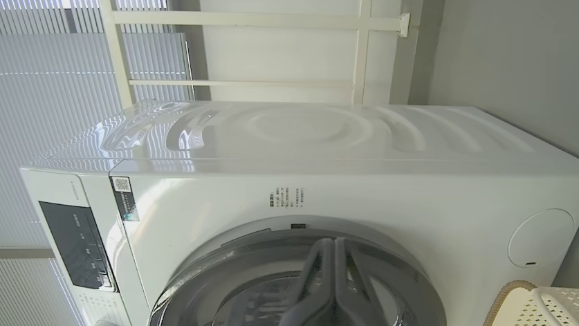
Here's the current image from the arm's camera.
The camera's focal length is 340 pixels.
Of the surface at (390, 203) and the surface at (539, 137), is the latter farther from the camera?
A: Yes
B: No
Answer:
A
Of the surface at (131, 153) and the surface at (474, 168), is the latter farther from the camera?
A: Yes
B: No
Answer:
B
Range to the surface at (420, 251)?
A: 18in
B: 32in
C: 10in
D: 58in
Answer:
A
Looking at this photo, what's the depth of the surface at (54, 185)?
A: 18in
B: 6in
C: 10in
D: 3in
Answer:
A
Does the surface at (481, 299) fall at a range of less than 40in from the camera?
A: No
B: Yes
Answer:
B
